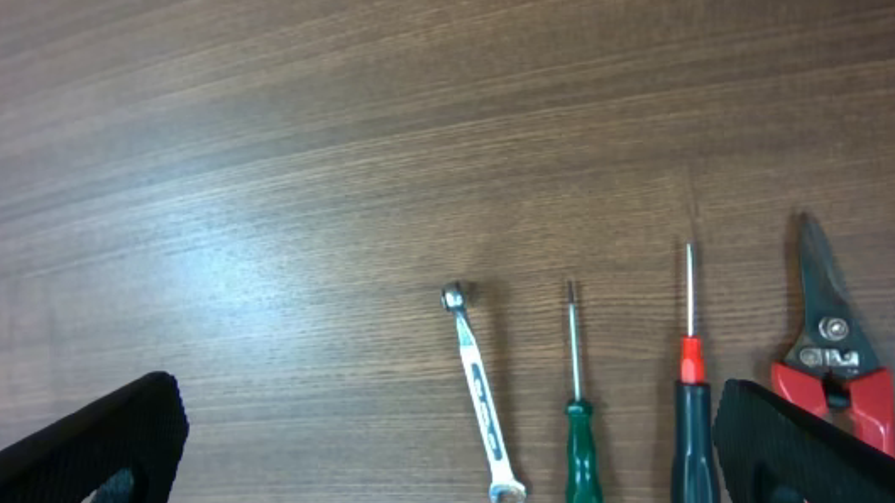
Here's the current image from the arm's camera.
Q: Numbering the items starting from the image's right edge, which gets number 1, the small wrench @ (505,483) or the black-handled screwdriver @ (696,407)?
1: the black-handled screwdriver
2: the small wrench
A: 1
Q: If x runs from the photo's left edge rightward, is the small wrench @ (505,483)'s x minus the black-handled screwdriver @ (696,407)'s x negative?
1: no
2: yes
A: 2
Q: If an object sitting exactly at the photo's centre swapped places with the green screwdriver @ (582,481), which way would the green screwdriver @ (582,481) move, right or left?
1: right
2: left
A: 2
